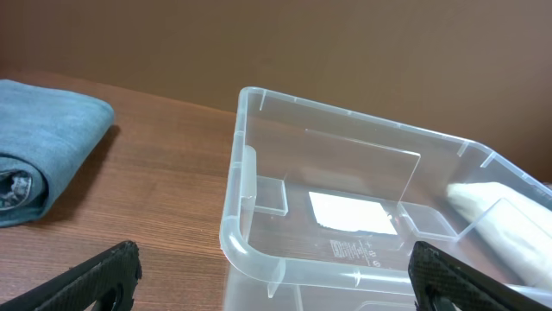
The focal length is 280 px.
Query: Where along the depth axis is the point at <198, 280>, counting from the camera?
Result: 26.0 cm
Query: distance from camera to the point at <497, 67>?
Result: 59.6 cm
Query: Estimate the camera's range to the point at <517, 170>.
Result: 37.0 cm
